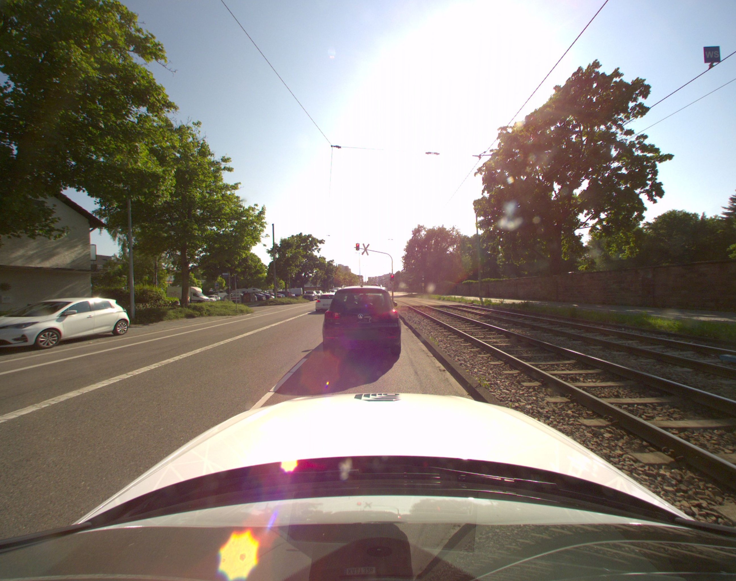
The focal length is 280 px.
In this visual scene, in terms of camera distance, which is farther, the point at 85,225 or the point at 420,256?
the point at 420,256

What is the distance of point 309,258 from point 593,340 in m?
45.8

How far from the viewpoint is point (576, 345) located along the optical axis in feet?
23.3

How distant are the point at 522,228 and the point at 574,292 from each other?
225 inches

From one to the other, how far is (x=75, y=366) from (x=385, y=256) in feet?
105

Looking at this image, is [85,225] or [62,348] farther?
[85,225]

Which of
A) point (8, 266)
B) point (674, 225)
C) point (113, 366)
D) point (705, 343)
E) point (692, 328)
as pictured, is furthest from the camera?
point (674, 225)

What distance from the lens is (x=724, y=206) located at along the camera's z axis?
243ft

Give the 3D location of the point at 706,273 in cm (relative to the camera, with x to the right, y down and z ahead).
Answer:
(1412, -64, 1167)

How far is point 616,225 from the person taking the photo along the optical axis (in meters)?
20.2

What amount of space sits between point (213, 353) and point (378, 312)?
14.0 ft

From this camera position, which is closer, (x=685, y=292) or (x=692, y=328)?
(x=692, y=328)

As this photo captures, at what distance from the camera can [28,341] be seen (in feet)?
27.2

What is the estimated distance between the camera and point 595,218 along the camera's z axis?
20317mm

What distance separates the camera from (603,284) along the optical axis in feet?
55.8

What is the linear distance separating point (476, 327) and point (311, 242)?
4171 centimetres

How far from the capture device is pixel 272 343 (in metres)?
8.06

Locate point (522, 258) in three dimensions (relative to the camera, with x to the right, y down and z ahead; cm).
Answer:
(1450, -292, 2685)

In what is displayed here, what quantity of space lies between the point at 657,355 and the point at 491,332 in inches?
161

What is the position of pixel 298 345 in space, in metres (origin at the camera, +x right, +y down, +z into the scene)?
(-2.08, 1.55, 7.62)

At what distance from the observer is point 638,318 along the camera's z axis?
9134mm

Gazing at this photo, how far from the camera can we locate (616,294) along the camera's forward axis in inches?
636

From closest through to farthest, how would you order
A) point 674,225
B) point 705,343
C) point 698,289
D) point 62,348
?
point 705,343
point 62,348
point 698,289
point 674,225
